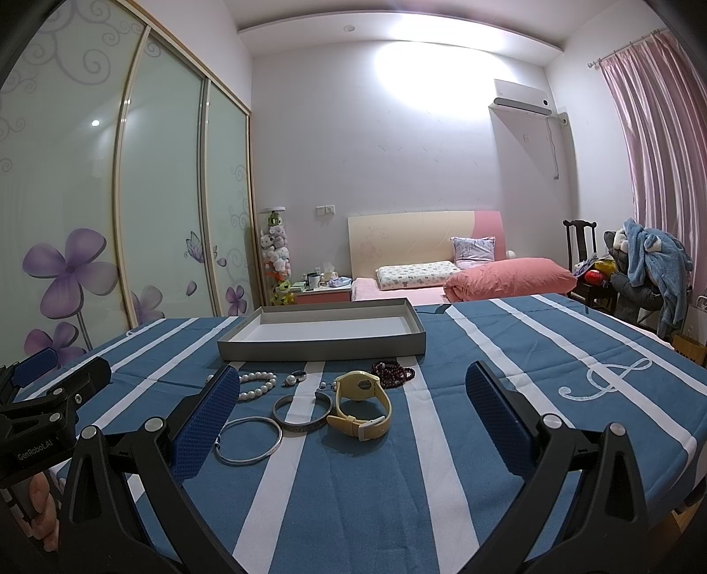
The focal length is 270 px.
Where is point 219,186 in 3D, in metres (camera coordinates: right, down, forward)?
(-1.001, -0.750, 1.770)

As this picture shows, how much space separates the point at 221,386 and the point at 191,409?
0.060 feet

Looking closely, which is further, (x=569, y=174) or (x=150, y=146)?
(x=569, y=174)

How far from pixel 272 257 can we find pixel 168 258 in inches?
43.40

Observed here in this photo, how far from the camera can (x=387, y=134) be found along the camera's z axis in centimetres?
225.7

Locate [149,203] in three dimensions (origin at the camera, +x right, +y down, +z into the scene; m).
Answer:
(-1.025, -0.417, 1.041)

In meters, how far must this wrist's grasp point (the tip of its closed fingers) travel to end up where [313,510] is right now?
0.129

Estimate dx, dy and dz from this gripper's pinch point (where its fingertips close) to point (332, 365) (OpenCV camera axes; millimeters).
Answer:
(-31, 75, 248)

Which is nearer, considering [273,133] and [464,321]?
[464,321]

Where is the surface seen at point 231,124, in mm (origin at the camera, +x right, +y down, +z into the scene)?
(-1052, -1408, 1889)

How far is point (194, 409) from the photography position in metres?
0.071

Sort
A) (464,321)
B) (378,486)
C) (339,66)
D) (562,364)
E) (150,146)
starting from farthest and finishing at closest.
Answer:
1. (339,66)
2. (150,146)
3. (464,321)
4. (562,364)
5. (378,486)

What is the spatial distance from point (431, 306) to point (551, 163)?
9.681 feet

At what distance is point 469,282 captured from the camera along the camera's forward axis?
4.206 feet

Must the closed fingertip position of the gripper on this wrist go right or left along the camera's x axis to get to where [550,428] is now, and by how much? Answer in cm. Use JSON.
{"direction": "right", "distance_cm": 5.4}

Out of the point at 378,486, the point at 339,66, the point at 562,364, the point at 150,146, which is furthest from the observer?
the point at 339,66

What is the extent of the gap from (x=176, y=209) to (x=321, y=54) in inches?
89.40

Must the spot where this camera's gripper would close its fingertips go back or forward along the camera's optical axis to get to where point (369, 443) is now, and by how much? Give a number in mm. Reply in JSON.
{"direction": "forward", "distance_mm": 88}

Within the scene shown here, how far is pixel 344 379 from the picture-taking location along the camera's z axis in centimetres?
27.5

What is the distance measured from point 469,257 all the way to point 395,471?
2.314 m

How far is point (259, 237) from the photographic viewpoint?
236.0 centimetres

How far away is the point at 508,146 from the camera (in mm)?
2215

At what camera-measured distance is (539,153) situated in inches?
86.68

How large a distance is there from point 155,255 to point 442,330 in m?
1.348

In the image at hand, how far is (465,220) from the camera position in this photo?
2.309m

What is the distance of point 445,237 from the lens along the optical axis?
233.4 centimetres

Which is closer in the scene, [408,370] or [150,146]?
[408,370]
